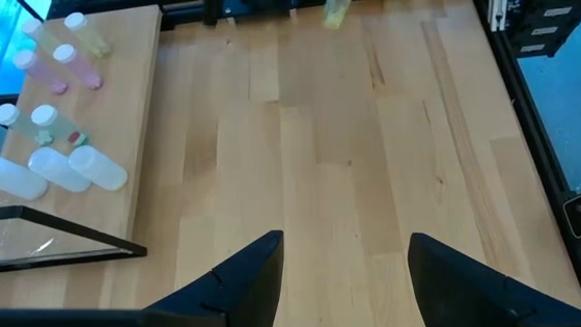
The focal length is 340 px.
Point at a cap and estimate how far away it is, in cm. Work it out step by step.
Pixel: (46, 113)
Edge pixels: (31, 115), (57, 115)
Size in pixels = 57 - 31 = 26 px
Actual size ≈ 3.0 cm
Depth = focal length * actual size / size in pixels = 340 * 3.0 / 26 = 39.2 cm
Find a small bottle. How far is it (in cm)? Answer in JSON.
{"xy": [27, 61], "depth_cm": 43.0}
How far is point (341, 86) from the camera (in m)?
0.507
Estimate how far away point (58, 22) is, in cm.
53.1
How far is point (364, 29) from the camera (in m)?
0.548
